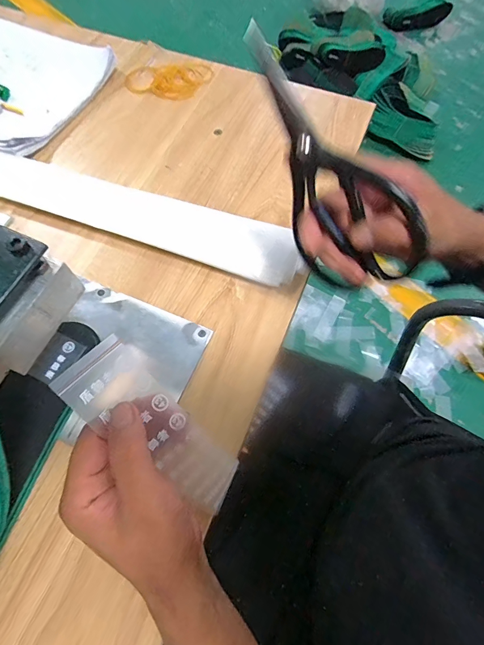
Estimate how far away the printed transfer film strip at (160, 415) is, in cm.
22.1
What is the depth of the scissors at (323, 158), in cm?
26.4
